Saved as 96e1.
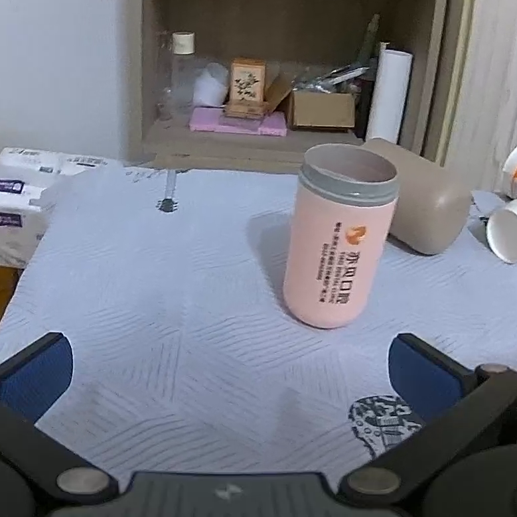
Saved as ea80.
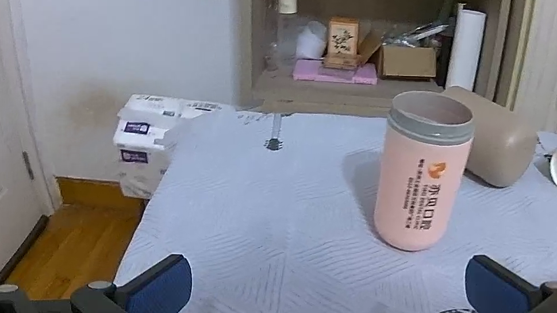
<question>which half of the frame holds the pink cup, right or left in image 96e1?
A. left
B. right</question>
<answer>B</answer>
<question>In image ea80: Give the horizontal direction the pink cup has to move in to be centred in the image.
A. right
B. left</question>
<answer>B</answer>
